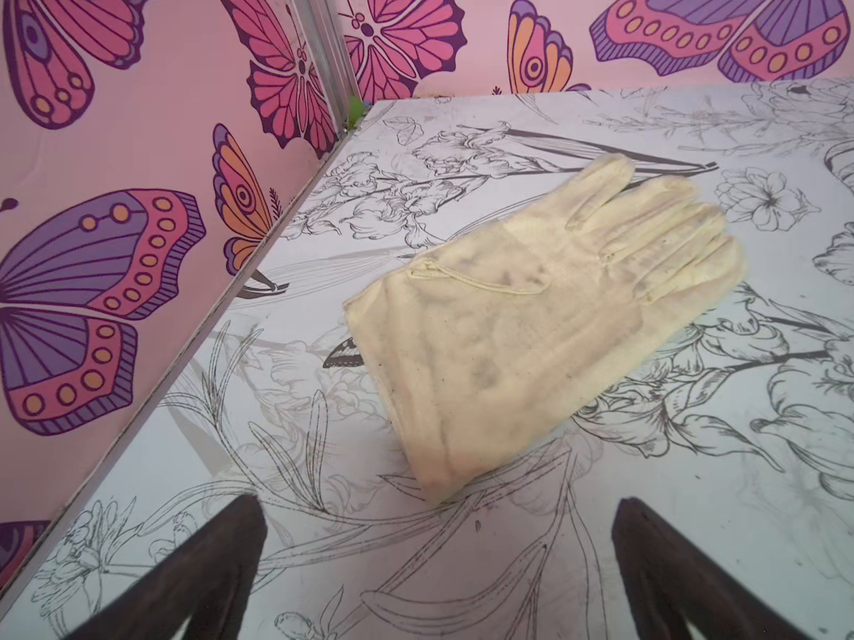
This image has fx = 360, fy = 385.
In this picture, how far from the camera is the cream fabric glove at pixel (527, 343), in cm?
20.0 cm or so.
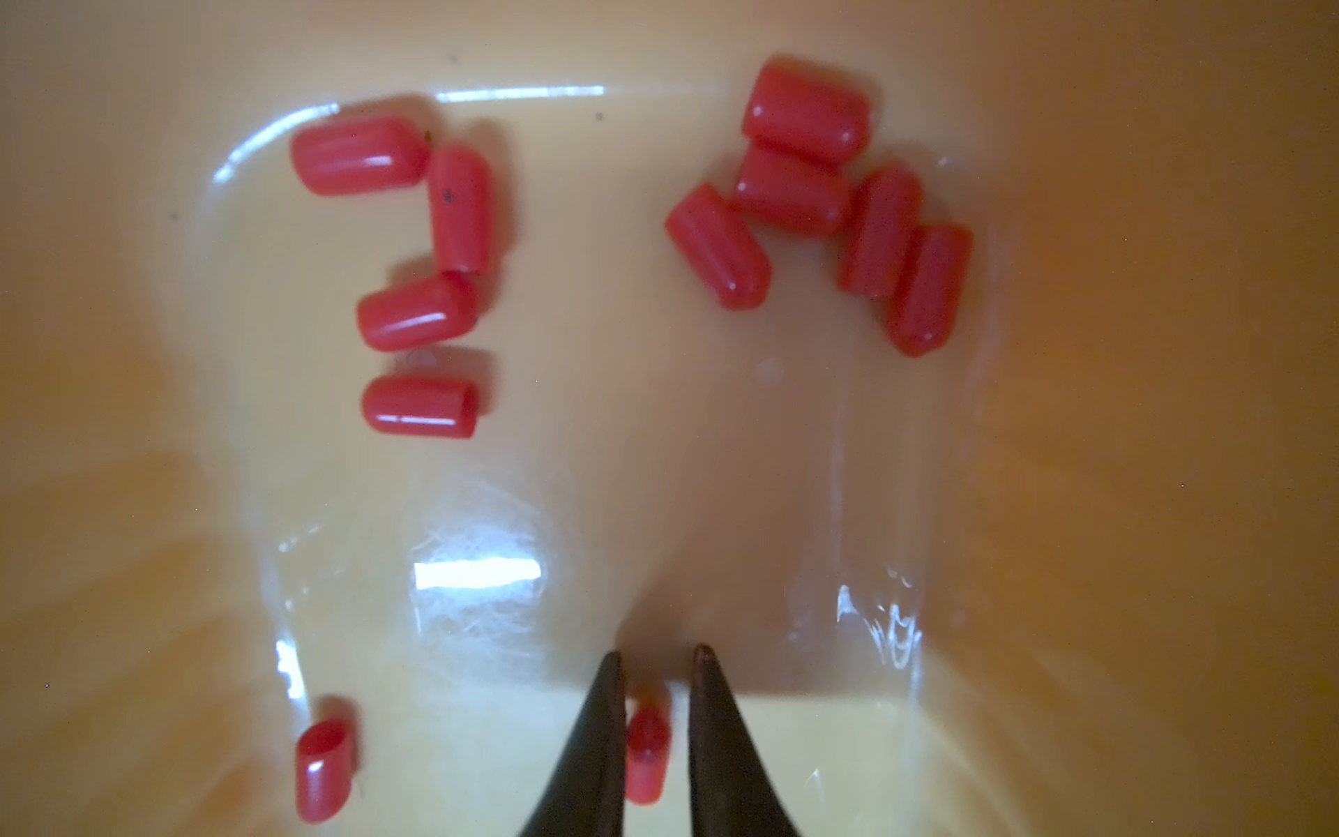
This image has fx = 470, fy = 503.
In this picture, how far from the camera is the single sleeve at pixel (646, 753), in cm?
9.7 cm or so.
